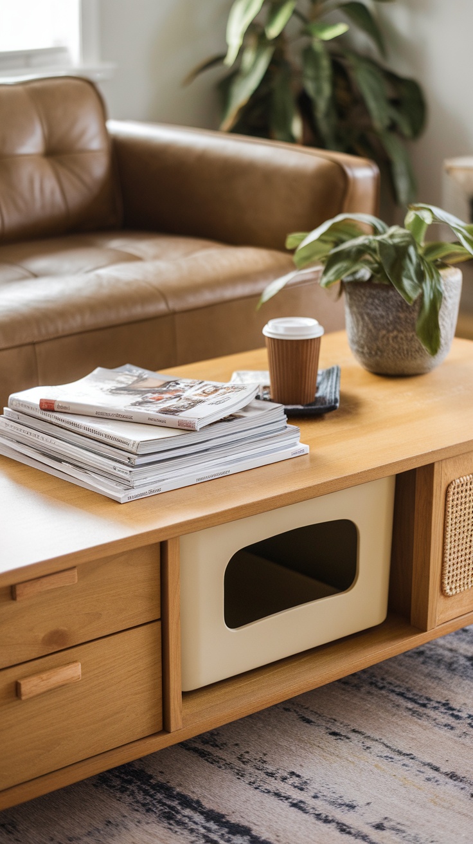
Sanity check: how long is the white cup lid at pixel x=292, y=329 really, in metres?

About 0.085 m.

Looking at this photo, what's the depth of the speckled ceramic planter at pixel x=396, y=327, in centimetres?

Roughly 228.7 cm from the viewpoint.

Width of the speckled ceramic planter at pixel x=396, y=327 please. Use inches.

roughly 6.7 in

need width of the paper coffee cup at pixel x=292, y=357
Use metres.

0.071 m, roughly.

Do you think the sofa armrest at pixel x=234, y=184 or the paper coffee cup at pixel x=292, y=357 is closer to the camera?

The nearer one is the paper coffee cup.

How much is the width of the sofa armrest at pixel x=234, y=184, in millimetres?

224 mm, roughly.

